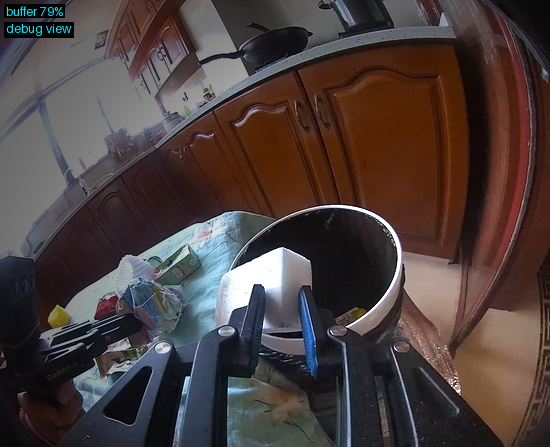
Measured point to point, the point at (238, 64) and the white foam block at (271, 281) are 118.6 centimeters apart.
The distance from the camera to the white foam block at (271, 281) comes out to 12.6 centimeters.
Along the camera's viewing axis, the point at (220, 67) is 89.1 centimeters out.
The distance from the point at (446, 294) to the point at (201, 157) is 131.7 centimeters.
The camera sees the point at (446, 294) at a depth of 54.3 centimeters.
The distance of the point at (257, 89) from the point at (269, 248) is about 59.4 centimeters.
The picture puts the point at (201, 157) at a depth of 107.7 centimeters.
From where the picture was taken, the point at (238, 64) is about 82.8 centimeters away.
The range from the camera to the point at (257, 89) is 59.4 centimeters.
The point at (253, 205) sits 109.3 centimeters from the camera.
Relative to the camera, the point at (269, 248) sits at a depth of 30.2 centimeters.
